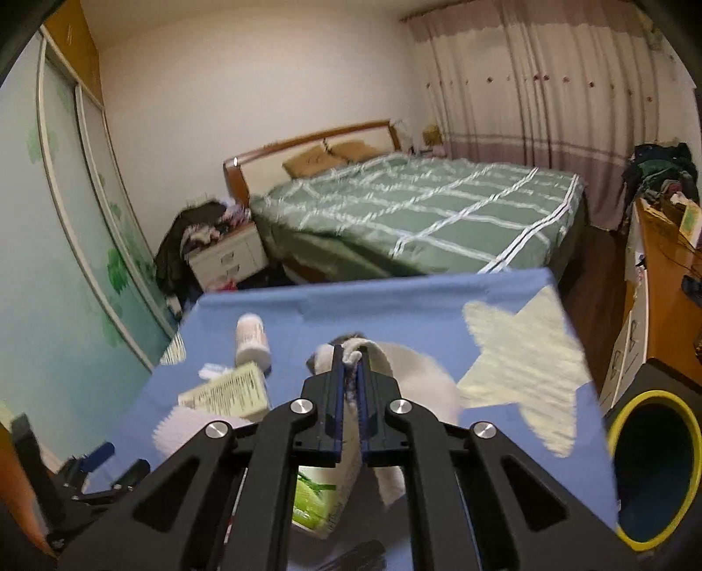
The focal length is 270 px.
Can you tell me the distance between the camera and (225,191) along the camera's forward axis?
2055mm

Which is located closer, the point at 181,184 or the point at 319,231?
the point at 319,231

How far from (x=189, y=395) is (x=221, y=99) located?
2451 mm

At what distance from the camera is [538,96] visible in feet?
5.333

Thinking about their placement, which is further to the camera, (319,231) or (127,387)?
(319,231)

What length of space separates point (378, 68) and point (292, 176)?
176.1cm

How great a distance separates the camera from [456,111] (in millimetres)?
2480

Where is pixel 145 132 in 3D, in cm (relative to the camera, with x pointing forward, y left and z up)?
(146.3, 166.9, 128.1)

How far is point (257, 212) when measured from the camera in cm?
191.5

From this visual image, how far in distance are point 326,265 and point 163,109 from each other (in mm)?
2005

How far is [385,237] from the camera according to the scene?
994 millimetres

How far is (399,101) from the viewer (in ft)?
8.624

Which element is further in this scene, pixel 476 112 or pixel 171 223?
pixel 476 112

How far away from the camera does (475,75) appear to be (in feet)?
6.619

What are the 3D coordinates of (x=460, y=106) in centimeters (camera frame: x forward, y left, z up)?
(240.3, -129.2, 209.8)

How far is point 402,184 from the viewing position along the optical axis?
1.658 metres

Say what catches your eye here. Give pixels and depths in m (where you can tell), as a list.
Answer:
- white tissue (351, 360)
- table (395, 303): 0.371 m

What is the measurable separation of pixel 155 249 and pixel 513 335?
96.85 inches
